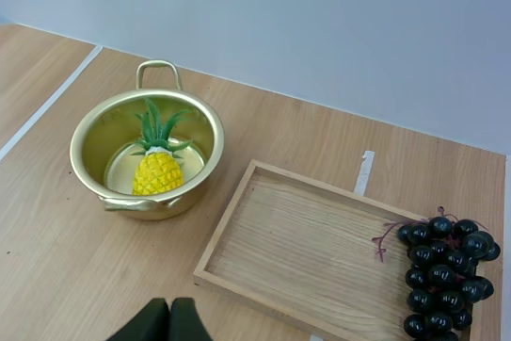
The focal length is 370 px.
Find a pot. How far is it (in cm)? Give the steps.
Position in the image: (103, 163)
Endpoints: (106, 100), (196, 201)
Size in the image = √((196 − 106)² + (201 − 100)²) = 135 px
Actual size ≈ 16.2 cm
Depth = focal length × actual size ÷ size in the image = 370 × 16.2 ÷ 135 = 44.4 cm
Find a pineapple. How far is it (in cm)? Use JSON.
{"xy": [158, 175], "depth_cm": 38.4}
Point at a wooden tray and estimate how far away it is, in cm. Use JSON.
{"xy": [290, 251], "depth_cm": 38.9}
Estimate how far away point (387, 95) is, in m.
0.46
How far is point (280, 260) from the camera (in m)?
0.38
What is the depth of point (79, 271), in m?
0.39
